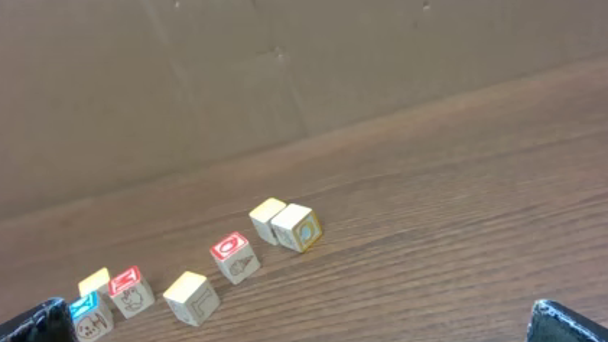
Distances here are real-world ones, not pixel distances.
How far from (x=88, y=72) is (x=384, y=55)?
1.386 ft

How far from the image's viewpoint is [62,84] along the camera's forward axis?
68.7 centimetres

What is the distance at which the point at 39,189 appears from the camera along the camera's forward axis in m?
0.803

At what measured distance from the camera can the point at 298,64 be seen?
2.002 ft

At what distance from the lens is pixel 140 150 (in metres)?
0.723

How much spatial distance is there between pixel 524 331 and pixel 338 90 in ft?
1.310

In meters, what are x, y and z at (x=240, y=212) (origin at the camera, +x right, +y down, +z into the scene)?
(-0.073, 0.048, 0.542)

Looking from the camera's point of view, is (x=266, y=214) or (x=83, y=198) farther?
(x=83, y=198)

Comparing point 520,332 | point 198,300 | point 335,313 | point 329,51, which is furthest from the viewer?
point 329,51

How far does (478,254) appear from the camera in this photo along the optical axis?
1.157 ft

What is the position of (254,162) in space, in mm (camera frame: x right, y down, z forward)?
(-69, -13, 654)

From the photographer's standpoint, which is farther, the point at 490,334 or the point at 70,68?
the point at 70,68

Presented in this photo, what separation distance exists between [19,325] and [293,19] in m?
0.549

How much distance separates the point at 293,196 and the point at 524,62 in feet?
1.058

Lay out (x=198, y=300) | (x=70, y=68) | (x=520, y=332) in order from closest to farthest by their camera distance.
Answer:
1. (x=520, y=332)
2. (x=198, y=300)
3. (x=70, y=68)

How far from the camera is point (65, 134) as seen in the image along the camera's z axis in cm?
73.3

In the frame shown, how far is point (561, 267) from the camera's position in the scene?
315 mm

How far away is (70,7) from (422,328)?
599 mm

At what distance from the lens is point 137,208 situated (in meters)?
0.664

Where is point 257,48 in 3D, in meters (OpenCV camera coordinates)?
(-0.061, -0.161, 0.608)

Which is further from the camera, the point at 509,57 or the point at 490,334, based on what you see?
the point at 509,57

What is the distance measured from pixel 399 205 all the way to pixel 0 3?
61.0 cm

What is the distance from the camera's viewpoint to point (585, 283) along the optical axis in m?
0.299
